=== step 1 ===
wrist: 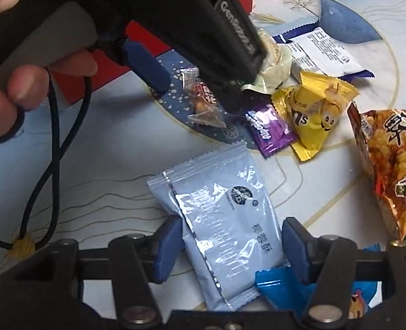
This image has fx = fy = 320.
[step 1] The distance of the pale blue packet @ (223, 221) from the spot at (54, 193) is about 13.0 centimetres.
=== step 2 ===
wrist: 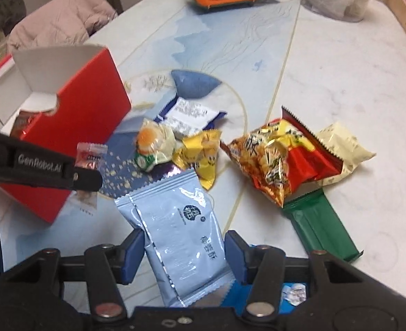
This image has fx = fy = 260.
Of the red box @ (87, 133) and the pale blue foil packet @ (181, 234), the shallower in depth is the pale blue foil packet.
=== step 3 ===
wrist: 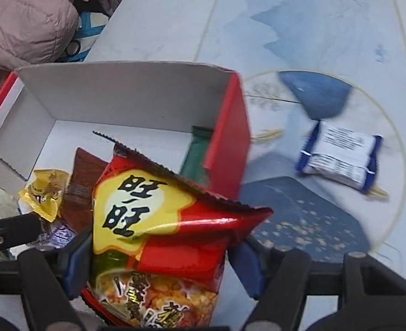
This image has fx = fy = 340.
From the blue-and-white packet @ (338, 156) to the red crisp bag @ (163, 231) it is 24.8 centimetres.
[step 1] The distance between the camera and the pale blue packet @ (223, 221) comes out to 14.8 centimetres.
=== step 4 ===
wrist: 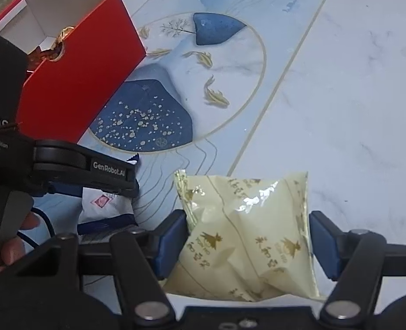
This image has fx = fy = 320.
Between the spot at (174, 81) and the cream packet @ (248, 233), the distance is 29.4 centimetres.
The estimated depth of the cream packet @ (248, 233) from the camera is 12.2 centimetres.
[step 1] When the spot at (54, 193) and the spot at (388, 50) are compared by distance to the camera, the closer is the spot at (54, 193).
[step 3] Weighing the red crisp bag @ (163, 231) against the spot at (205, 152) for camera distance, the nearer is the red crisp bag @ (163, 231).
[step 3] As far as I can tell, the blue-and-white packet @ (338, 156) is 31.5 centimetres from the camera.
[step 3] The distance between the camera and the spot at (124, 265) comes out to 11.9 centimetres.
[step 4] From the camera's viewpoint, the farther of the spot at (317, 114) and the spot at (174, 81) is the spot at (174, 81).
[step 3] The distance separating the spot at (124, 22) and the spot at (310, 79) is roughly 32.4 centimetres.
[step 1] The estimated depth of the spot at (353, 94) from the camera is 20.2 centimetres.
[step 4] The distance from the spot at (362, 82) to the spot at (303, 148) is 10.7 centimetres.
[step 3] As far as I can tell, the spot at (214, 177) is 24.9 centimetres from the camera.
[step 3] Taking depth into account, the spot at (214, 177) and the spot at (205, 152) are 10.8 centimetres apart.
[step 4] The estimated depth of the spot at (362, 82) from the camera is 31.1 centimetres.
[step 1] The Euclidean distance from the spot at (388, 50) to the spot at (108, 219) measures 29.6 centimetres.
